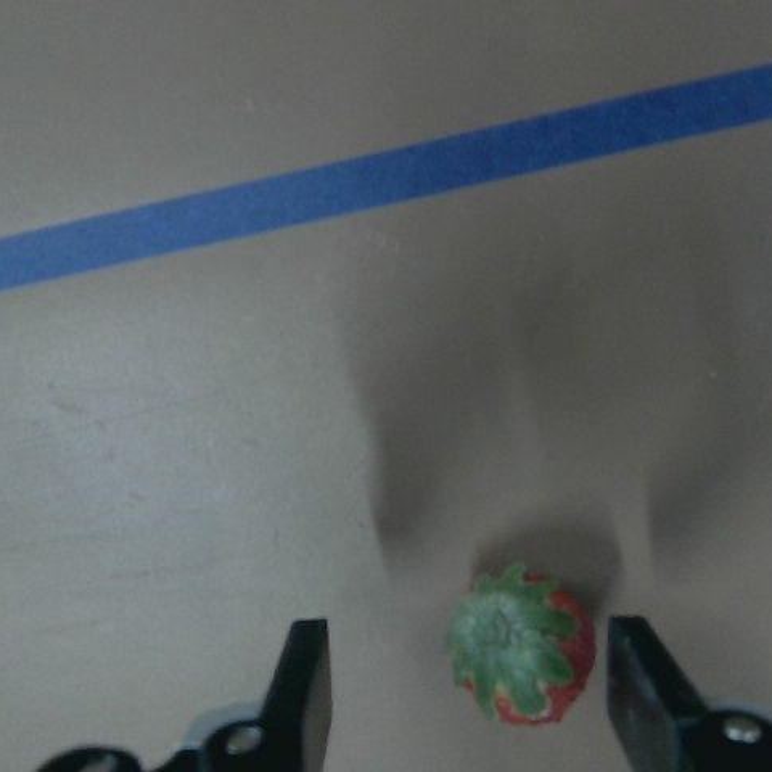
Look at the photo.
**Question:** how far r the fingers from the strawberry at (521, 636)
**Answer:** 0.014 meters

